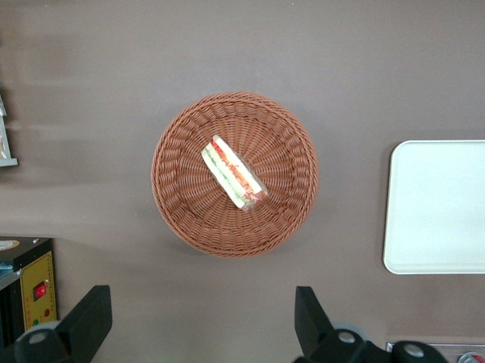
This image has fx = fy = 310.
The sideways and vertical offset from the gripper's axis to the sandwich is 20mm right and 21mm up.
The round reddish-brown wicker basket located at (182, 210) is located 440mm from the end effector's fingertips.
